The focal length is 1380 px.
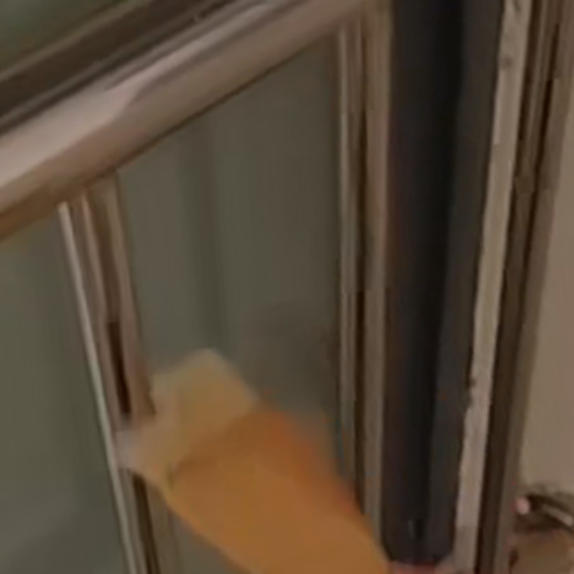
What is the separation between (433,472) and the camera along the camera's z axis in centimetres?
94.4

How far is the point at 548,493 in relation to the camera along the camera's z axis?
0.874 m

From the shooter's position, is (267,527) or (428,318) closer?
(267,527)

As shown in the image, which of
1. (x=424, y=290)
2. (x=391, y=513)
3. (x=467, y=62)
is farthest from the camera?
(x=391, y=513)

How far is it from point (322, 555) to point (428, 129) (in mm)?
330

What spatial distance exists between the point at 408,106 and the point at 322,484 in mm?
311

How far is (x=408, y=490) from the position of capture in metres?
0.949

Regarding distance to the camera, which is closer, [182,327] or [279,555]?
[279,555]

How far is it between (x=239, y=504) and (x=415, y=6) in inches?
12.32

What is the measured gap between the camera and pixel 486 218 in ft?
2.580

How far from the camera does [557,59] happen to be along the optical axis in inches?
21.69

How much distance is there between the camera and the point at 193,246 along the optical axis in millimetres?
840

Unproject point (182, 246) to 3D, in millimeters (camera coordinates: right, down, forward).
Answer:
(-64, -25, 843)

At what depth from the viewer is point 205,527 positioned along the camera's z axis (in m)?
0.460

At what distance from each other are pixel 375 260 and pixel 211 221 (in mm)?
313

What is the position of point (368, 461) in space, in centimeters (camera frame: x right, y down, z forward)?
(3.5, 7.6, 60.6)

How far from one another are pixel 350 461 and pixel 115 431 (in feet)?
0.560

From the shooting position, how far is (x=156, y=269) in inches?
34.01

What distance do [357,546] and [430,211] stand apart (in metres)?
0.345

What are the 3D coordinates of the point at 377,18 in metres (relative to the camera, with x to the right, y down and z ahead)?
(0.029, -0.087, 0.444)

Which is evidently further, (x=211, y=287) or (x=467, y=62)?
(x=211, y=287)

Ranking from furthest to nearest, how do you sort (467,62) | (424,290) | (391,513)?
(391,513) > (424,290) > (467,62)

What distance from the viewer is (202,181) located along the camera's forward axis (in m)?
0.816
